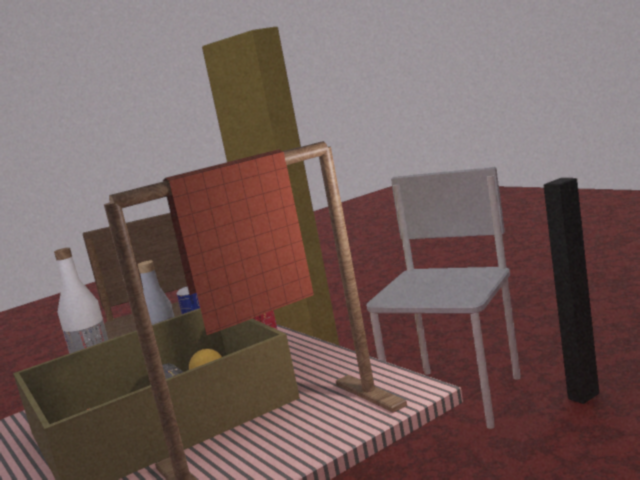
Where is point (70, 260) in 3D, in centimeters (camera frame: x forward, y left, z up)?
(133.8, 47.1, -3.9)

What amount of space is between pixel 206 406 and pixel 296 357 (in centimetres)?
30.6

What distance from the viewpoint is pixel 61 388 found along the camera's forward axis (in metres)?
1.300

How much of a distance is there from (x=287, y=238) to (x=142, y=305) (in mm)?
234

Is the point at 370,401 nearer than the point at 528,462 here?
Yes

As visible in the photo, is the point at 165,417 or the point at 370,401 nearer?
the point at 165,417

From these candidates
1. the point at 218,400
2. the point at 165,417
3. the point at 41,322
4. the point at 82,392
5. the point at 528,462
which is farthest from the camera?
the point at 41,322

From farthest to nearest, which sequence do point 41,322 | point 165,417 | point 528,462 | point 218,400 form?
point 41,322
point 528,462
point 218,400
point 165,417

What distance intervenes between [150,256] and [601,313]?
2.051m

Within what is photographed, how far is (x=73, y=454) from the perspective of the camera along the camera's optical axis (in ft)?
3.385

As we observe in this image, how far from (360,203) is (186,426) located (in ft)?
19.258

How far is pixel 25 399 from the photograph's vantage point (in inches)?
46.40

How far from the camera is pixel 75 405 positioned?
51.83 inches

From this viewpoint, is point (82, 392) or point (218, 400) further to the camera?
point (82, 392)

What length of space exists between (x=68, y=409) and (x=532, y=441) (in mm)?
1610

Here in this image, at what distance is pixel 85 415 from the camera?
103.5 cm

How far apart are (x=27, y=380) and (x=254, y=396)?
0.424 m

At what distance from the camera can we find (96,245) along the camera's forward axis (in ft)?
9.640

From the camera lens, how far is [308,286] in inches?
42.44

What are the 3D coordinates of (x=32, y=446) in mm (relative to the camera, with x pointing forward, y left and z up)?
(1238, 502, -361)

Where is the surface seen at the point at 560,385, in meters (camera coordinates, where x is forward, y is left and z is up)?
(2.686, -0.912, -0.551)

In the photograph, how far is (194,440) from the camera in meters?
1.129

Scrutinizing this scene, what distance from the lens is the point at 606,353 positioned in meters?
2.871
